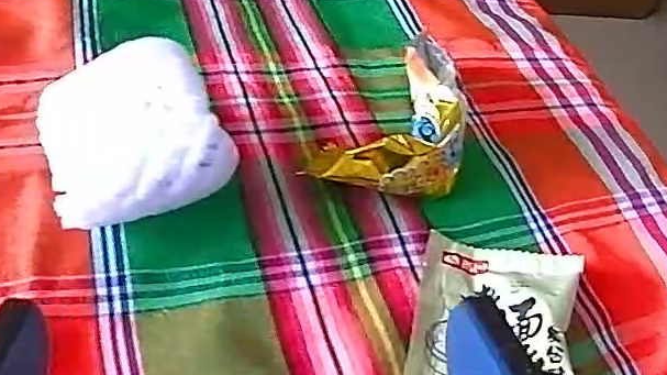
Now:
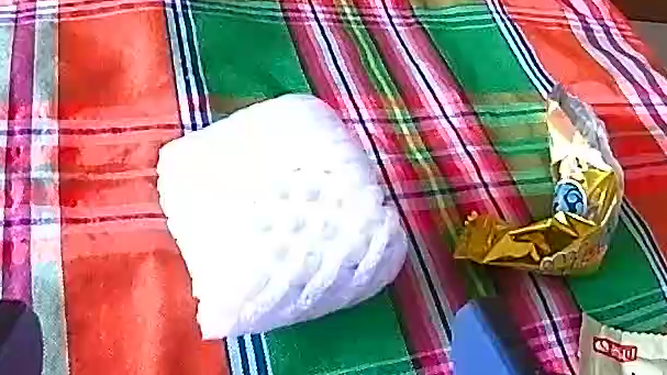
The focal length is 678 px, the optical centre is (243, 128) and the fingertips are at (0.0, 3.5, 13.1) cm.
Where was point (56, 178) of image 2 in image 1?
out of view
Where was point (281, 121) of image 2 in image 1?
[136, 57]
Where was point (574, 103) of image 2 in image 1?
[433, 49]
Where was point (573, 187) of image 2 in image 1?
[426, 121]
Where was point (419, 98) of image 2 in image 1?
[294, 54]
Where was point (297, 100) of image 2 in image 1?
[153, 41]
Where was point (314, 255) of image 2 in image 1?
[149, 158]
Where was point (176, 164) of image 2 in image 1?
[51, 97]
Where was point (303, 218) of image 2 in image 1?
[143, 130]
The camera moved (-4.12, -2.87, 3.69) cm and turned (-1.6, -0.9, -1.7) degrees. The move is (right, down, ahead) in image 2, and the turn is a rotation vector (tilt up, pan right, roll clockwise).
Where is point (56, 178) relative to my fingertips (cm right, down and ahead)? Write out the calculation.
Match in image 1: out of view, so can't triangulate
Depth by eye ~ 20.1 cm
Right of the camera ~ -5.7 cm
Down from the camera ~ 1.5 cm
Offset = (right, down, depth) - fingertips = (-5.7, 1.5, 20.1) - (0.0, 3.5, 13.1) = (-5.7, -2.0, 7.0) cm
Between the fingers? no
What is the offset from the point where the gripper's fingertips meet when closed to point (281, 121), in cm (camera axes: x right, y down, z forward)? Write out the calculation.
Match in image 1: (136, 57)
Lens distortion: small
With the camera's turn undone = (136, 57) rotated by (1.6, 0.9, 1.7) degrees = (149, 35)
Shift in x = 149 - 281 = -132 px
Pixels from centre = 149 - 243 = -94 px
Depth = (focal length * move right - pixels from centre * move ahead) / shift = (678 * (-4.12) - (-94) * 3.69) / (-132) = (-2793.36 - (-346.86)) / (-132) = -2446.5 / (-132) = 18.5 cm
Right of the camera = (x - centre x) * depth / focal length = (281 - 243) * 18.5 / 678 = 1.0 cm
Down from the camera = (y - centre y) * depth / focal length = (121 - 128) * 18.5 / 678 = -0.2 cm
Offset = (right, down, depth) - fingertips = (1.0, -0.2, 18.5) - (0.0, 3.5, 13.1) = (1.0, -3.7, 5.4) cm
Between the fingers? no
